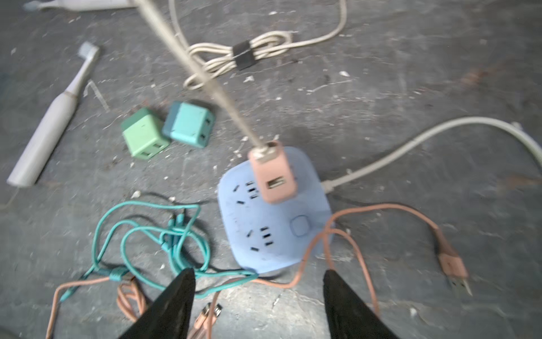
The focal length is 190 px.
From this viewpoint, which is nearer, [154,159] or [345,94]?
[345,94]

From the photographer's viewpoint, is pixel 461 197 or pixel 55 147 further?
pixel 55 147

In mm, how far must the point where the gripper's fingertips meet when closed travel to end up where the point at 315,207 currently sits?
90

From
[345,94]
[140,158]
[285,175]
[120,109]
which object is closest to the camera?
[285,175]

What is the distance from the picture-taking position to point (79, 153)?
0.888ft

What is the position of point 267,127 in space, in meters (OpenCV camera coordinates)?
(0.007, -0.047, 0.224)

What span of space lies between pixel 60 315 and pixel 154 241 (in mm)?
151

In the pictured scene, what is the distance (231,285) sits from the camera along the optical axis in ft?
0.614

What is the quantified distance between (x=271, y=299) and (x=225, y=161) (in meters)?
0.146

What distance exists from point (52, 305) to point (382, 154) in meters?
0.428

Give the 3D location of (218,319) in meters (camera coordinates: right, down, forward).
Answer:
(-0.044, 0.145, 0.198)

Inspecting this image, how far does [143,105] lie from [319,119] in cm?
23.5

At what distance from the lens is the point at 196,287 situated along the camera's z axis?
0.260 ft

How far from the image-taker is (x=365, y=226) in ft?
0.614

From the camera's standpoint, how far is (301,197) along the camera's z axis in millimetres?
173

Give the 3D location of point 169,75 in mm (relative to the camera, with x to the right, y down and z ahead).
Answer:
(-127, -121, 263)

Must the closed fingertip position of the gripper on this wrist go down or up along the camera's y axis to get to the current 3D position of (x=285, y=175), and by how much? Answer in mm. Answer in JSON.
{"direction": "up", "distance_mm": 47}

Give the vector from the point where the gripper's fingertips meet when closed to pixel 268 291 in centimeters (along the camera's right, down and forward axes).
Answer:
(0.7, 6.5, 9.8)

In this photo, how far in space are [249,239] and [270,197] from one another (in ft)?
0.206

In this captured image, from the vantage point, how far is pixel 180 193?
23.1 cm

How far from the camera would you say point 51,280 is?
0.245 meters

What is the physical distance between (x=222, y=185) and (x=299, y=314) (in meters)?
0.139

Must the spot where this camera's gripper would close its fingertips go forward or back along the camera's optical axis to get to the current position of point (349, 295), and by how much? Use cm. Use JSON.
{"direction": "back", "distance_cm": 2.1}

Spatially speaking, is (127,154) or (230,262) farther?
(127,154)

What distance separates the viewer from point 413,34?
0.687ft

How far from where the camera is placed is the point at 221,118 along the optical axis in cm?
23.7

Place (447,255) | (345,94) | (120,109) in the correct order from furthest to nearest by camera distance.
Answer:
1. (120,109)
2. (345,94)
3. (447,255)
